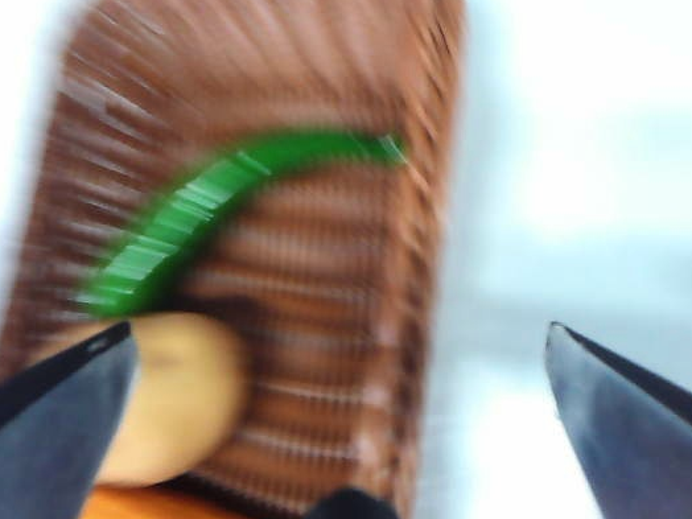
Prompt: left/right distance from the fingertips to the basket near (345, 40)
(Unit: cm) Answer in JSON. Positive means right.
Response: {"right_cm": 0.2}

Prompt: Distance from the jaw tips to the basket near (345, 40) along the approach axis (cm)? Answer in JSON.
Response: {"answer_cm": 15.8}

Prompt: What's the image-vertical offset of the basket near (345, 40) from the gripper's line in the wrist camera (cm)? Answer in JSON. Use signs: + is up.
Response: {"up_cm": 5.3}

